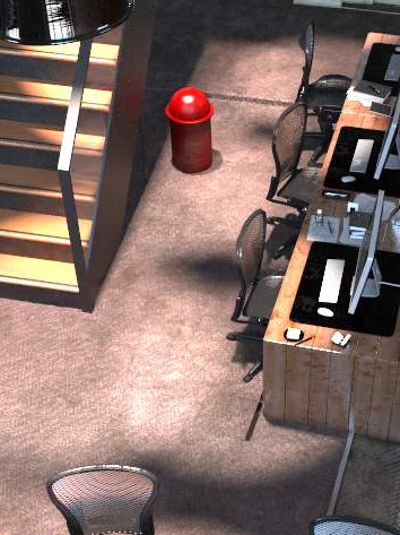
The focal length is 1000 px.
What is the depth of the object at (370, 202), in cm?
731.7
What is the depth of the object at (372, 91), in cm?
832.5
